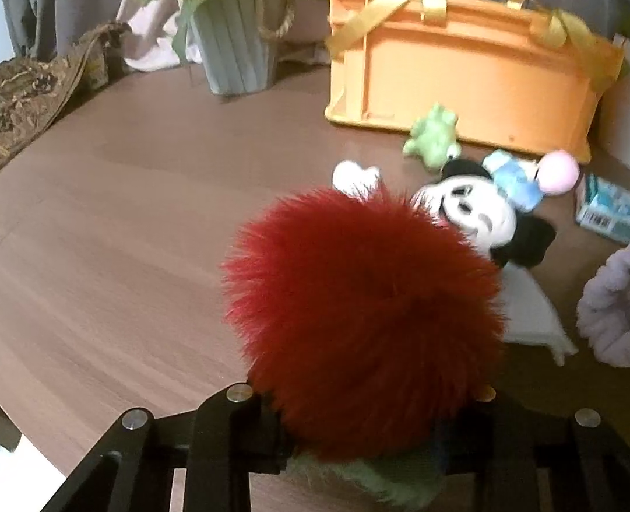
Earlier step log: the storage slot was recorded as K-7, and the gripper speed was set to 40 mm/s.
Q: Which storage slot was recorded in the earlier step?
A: K-7
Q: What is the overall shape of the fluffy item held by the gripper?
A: Round, like a ball
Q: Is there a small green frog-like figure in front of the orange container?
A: Yes
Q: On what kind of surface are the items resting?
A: A brown, wood-grained surface
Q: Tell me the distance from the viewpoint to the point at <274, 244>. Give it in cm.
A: 7.8
